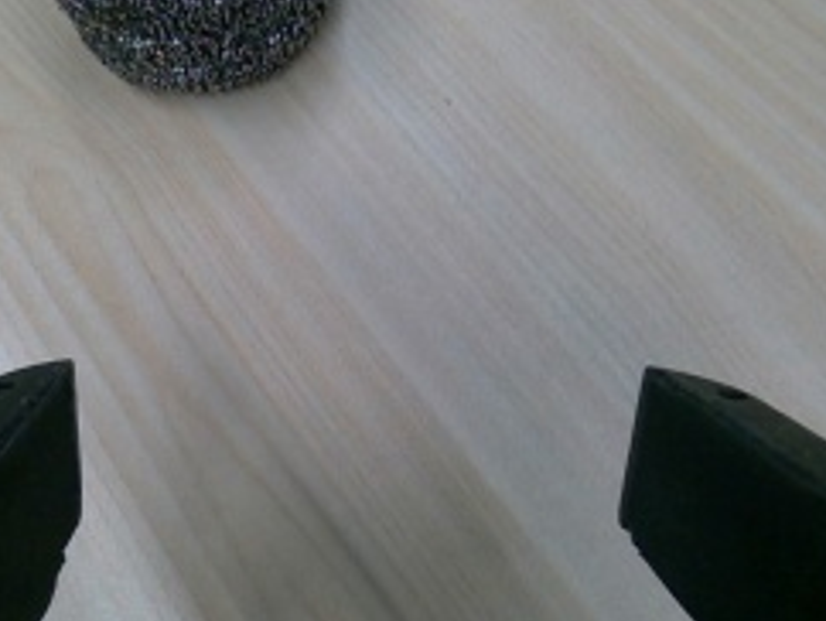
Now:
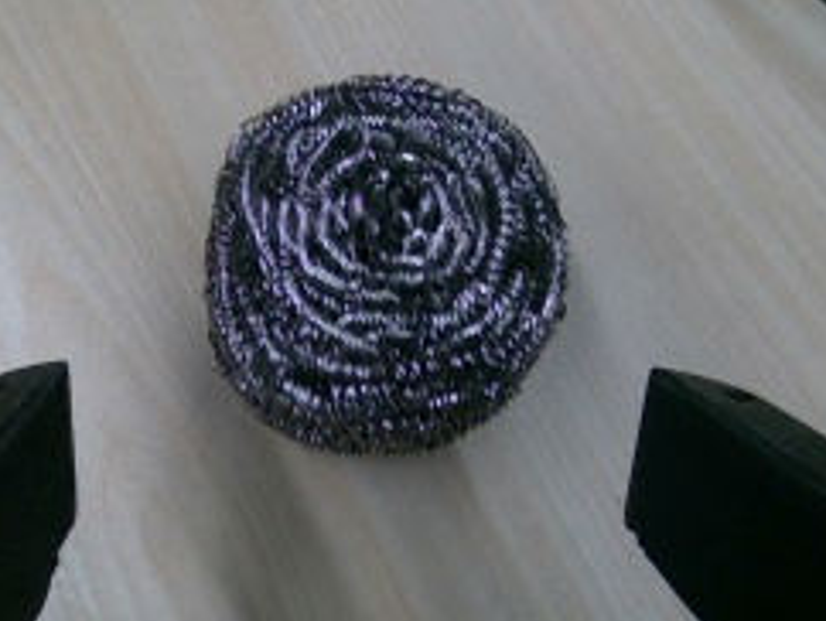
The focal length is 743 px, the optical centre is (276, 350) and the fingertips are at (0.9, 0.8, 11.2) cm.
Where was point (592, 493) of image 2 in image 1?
[421, 96]
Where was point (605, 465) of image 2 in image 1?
[430, 74]
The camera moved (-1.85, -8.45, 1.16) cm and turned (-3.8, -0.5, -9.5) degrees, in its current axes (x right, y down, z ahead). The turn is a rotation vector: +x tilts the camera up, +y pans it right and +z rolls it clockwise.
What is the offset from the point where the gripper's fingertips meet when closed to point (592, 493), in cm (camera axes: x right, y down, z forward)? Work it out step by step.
Match in image 1: (421, 96)
Lens distortion: small
With the camera's turn undone = (421, 96) rotated by (3.8, 0.5, 9.5) degrees = (476, 68)
Disparity in y = 68 - 493 = -425 px
Pixels from centre = 68 - 350 = -282 px
Depth = (focal length · move down - pixels from centre · move ahead) / disparity = (743 · (-8.45) - (-282) · 1.16) / (-425) = (-6278.35 - (-327.12)) / (-425) = -5951.23 / (-425) = 14.0 cm
Right of the camera = (x - centre x) · depth / focal length = (592 - 276) · 14.0 / 743 = 6.0 cm
Down from the camera = (y - centre y) · depth / focal length = (493 - 350) · 14.0 / 743 = 2.7 cm
From the fingertips = (right, down, depth) - fingertips = (6.0, 2.7, 14.0) - (0.9, 0.8, 11.2) = (5.1, 1.9, 2.8) cm
Between the fingers? no
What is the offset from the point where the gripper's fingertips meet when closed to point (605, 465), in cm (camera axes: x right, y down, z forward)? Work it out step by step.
Match in image 1: (430, 74)
Lens distortion: small
With the camera's turn undone = (430, 74) rotated by (3.8, 0.5, 9.5) degrees = (490, 47)
Disparity in y = 47 - 465 = -418 px
Pixels from centre = 47 - 350 = -303 px
Depth = (focal length · move down - pixels from centre · move ahead) / disparity = (743 · (-8.45) - (-303) · 1.16) / (-418) = (-6278.35 - (-351.48)) / (-418) = -5926.87 / (-418) = 14.2 cm
Right of the camera = (x - centre x) · depth / focal length = (605 - 276) · 14.2 / 743 = 6.3 cm
Down from the camera = (y - centre y) · depth / focal length = (465 - 350) · 14.2 / 743 = 2.2 cm
From the fingertips = (right, down, depth) - fingertips = (6.3, 2.2, 14.2) - (0.9, 0.8, 11.2) = (5.4, 1.4, 3.0) cm
Between the fingers? no
